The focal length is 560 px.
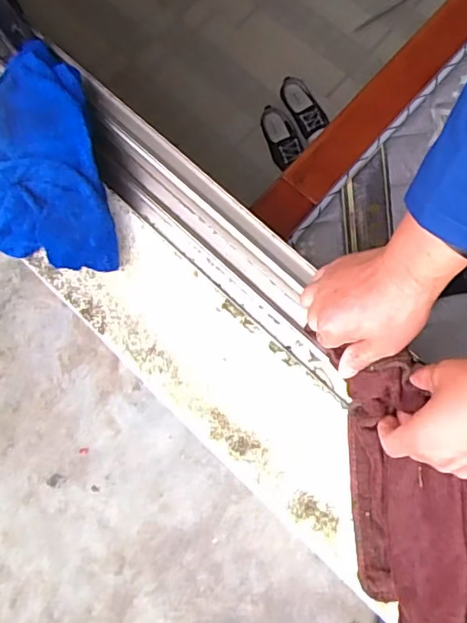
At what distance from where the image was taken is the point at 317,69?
1.560 metres

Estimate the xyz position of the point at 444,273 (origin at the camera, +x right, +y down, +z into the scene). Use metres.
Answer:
(0.137, -0.025, 0.349)

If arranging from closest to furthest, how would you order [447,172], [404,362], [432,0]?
[447,172], [404,362], [432,0]

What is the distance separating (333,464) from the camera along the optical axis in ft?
1.530

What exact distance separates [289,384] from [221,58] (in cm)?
139.7

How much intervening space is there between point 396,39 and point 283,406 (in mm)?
1463

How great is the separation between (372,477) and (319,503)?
0.164 feet

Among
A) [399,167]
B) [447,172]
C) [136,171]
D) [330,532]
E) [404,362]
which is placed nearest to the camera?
[447,172]

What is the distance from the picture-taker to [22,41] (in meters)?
0.528

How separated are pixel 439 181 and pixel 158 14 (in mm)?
1610

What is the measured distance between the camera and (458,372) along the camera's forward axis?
35.6cm

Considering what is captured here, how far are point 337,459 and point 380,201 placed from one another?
0.672 metres

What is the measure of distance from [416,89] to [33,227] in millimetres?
849

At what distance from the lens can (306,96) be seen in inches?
59.37

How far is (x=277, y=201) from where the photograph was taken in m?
1.021

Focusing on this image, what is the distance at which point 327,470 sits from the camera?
46.7cm

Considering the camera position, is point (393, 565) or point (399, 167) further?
point (399, 167)

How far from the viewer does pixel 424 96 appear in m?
1.039

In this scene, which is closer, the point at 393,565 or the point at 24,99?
the point at 393,565

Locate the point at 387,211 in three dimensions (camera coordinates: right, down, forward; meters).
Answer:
(0.292, -0.188, 1.020)

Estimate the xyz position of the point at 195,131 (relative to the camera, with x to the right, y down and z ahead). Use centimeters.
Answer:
(-10.9, -51.3, 155.4)

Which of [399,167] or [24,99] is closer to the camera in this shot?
[24,99]

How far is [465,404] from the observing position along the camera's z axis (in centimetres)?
34.7
